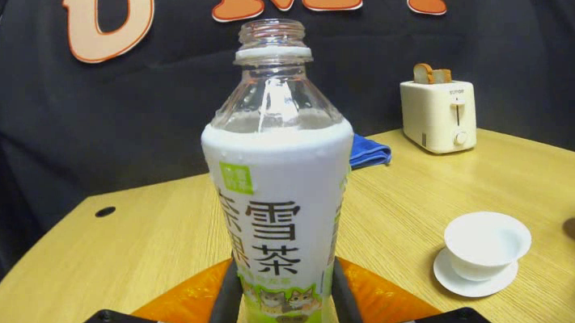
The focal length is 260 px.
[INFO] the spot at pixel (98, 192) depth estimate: 55.5 centimeters
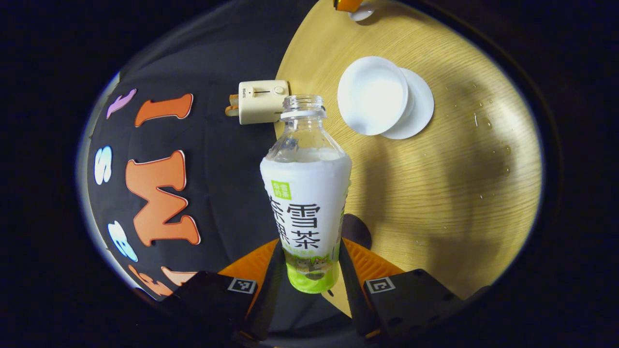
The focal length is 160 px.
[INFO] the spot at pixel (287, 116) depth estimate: 8.7 centimeters
